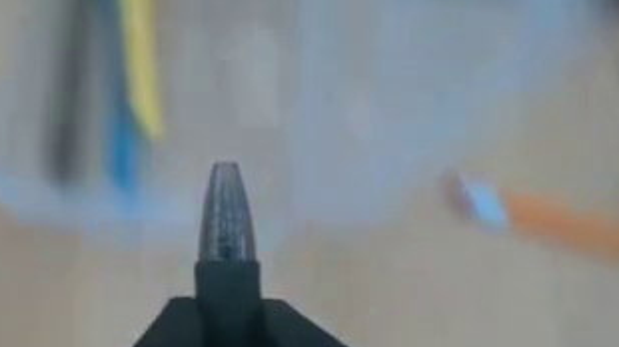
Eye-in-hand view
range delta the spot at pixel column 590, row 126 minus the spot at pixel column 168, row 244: 53 mm
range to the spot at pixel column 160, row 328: 87 mm
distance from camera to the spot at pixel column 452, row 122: 311 mm
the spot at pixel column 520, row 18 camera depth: 343 mm
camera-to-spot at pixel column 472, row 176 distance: 299 mm
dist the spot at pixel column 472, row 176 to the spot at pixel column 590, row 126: 60 mm
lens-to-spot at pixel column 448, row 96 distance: 317 mm
